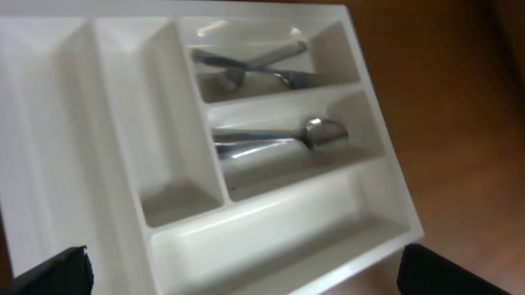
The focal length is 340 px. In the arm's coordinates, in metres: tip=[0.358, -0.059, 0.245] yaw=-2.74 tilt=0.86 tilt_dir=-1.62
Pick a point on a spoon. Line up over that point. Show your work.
Spoon: pixel (236, 143)
Where the gripper would land: (122, 251)
Error right in the picture ≈ 0.115 m
Error up in the picture ≈ 0.122 m
Picture right, in the arm's axes = (cos(yaw), sin(yaw)) = (cos(-2.74), sin(-2.74)) = (-0.920, -0.391)
Picture up, in the arm's axes = (-sin(yaw), cos(yaw)) = (0.391, -0.920)
Move = error right · picture right + error up · picture up = 0.115 · (-0.920, -0.391) + 0.122 · (0.391, -0.920) = (-0.058, -0.157) m
Goal = tip + move = (0.358, -0.059) + (-0.058, -0.157) = (0.300, -0.216) m
Distance to move = √((-0.058)² + (-0.157)²) = 0.167 m
Lined up before moving (within 0.02 m)? 0.167 ≥ 0.02, so no
